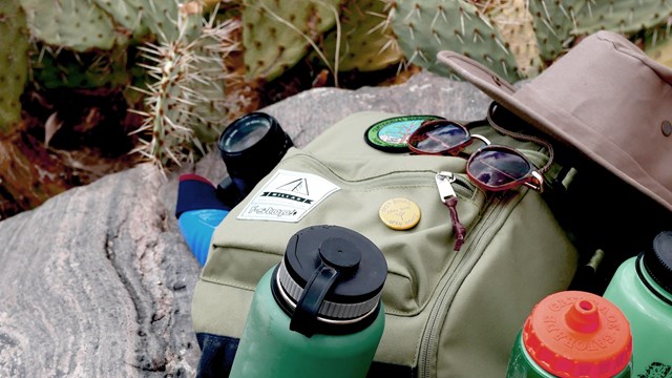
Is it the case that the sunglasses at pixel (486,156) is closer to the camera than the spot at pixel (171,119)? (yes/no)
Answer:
yes
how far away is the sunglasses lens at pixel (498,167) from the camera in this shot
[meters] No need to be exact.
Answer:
0.99 m
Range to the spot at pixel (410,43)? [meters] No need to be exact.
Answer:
1.40 m
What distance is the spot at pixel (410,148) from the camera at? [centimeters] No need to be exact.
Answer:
105 cm
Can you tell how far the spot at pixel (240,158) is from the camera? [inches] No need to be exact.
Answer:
46 in
